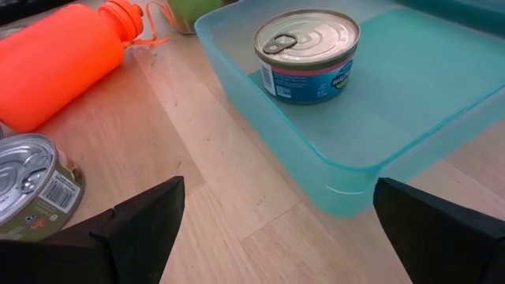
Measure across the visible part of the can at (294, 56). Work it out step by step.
Physical size ≈ 7.3 cm
Edges: (258, 56), (353, 56)
Size in the image = 353 - 258 = 95 px
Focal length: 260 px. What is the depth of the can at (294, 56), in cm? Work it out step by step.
Depth = focal length × physical size / size in the image = 260 × 7.3 / 95 = 20.0 cm
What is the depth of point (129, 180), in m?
0.200
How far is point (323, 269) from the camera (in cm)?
13.9
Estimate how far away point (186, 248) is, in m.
0.158
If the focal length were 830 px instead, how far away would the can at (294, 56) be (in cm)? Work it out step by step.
Depth = focal length × physical size / size in the image = 830 × 7.3 / 95 = 63.8 cm
